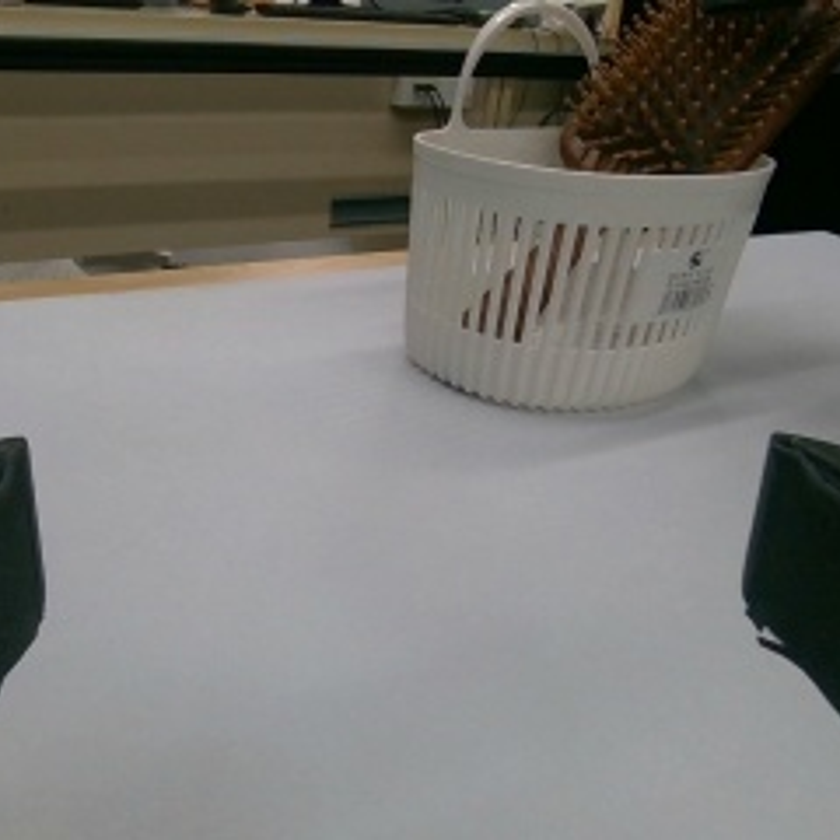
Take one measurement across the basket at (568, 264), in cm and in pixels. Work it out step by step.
Real span ≈ 14.1 cm
Edge pixels: (414, 161), (730, 277)
Span in pixels = √((730 - 414)² + (277 - 161)²) = 337 px
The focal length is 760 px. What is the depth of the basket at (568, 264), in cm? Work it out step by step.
Depth = focal length · real span / span in pixels = 760 · 14.1 / 337 = 31.8 cm
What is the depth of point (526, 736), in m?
0.181
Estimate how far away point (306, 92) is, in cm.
146.2
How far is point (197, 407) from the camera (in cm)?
31.8
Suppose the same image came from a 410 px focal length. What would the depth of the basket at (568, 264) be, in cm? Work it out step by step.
Depth = focal length · real span / span in pixels = 410 · 14.1 / 337 = 17.2 cm
